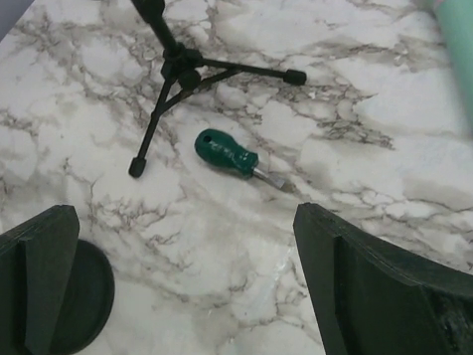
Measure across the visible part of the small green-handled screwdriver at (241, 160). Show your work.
Actual size ≈ 9.0 cm
Edge pixels: (196, 138), (285, 182)
Apparent size = sqrt((285 - 196)^2 + (182 - 138)^2) = 99 px
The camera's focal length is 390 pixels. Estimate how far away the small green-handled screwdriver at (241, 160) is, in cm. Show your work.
Depth = focal length * actual size / apparent size = 390 * 9.0 / 99 = 35.5 cm
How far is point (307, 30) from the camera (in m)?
0.415
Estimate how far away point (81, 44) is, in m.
0.519
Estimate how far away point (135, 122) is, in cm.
43.7
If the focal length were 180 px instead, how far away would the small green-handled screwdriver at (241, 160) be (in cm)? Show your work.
Depth = focal length * actual size / apparent size = 180 * 9.0 / 99 = 16.4 cm
